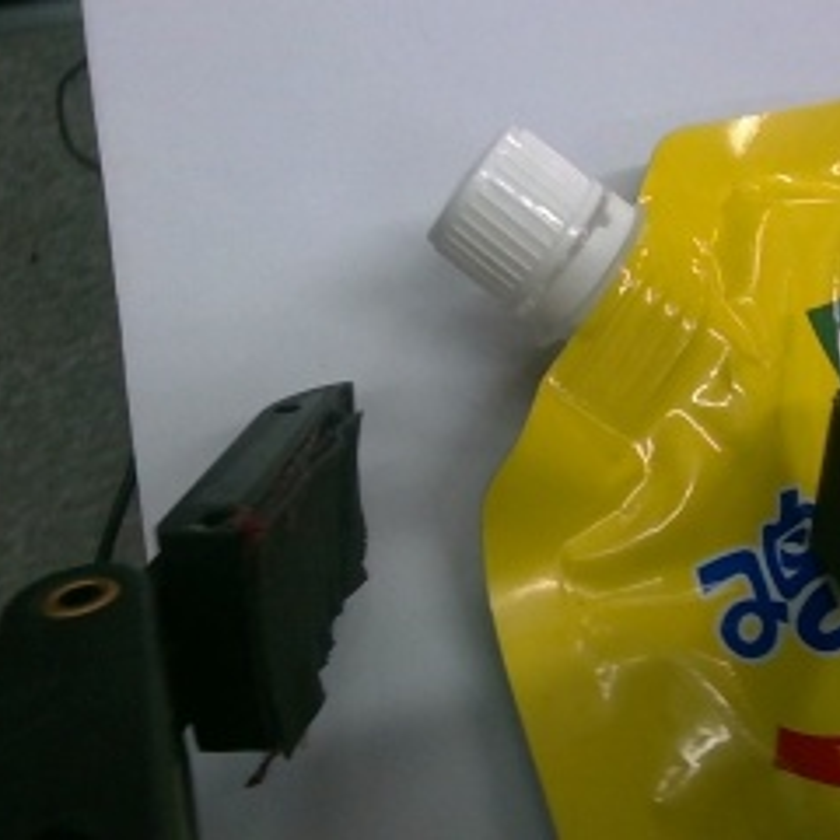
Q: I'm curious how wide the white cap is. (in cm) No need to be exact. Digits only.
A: 2
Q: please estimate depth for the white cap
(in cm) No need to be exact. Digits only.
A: 10
